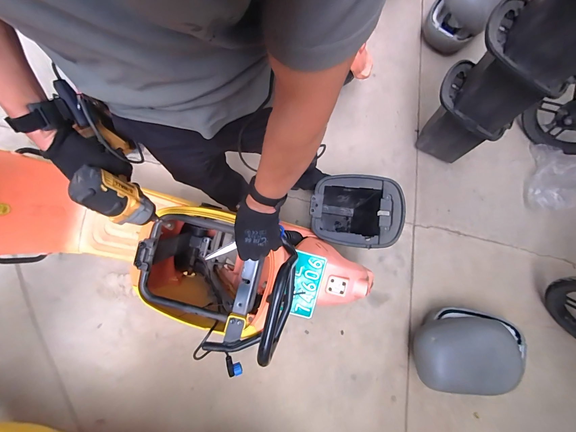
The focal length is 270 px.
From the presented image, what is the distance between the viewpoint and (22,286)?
1209mm

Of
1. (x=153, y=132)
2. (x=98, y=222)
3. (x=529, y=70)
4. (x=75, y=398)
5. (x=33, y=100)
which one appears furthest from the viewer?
(x=75, y=398)

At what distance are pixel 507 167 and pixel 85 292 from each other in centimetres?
204.3

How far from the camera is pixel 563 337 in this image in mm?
1082

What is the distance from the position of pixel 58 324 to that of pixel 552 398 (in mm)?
2014

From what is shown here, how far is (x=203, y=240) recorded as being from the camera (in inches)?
37.18

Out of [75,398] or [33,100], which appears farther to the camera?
[75,398]

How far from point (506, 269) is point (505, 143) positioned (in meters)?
0.62

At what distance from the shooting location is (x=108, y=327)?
1.18 metres

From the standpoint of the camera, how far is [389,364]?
1120 mm

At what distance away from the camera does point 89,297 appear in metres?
1.20

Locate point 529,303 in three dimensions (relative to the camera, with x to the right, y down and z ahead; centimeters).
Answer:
(100.9, 36.6, 112.6)

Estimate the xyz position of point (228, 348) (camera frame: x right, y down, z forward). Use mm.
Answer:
(-132, 293, 597)

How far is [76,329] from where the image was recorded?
3.859 feet

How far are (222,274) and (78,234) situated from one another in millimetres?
532

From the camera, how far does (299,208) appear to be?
1269mm

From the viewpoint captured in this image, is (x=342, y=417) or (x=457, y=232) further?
(x=457, y=232)

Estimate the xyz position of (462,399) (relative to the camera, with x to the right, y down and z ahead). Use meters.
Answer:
(0.695, 0.729, 1.073)

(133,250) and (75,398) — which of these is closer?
(133,250)

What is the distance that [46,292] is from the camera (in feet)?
3.96

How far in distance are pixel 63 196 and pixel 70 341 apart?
0.68 meters

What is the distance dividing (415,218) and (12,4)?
1339mm

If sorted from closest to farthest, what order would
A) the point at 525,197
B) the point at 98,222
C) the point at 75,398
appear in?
the point at 98,222 < the point at 75,398 < the point at 525,197
